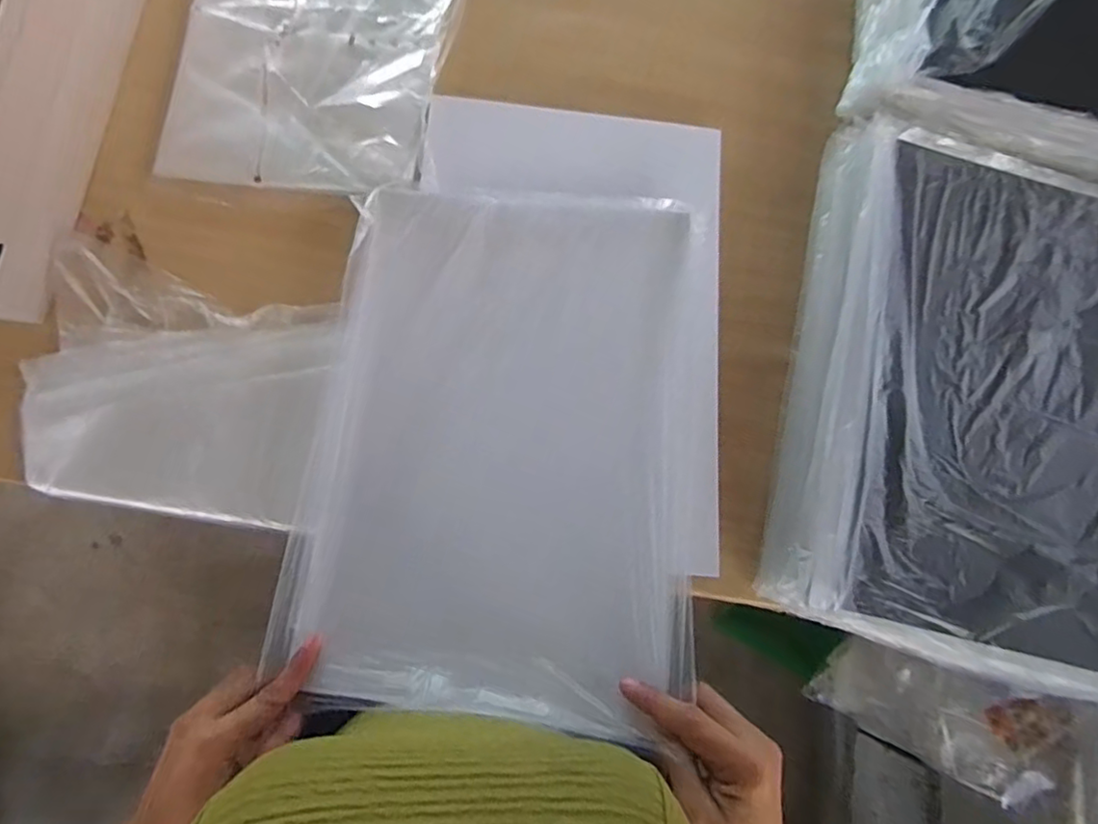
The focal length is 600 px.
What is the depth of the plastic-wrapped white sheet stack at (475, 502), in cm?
43.1
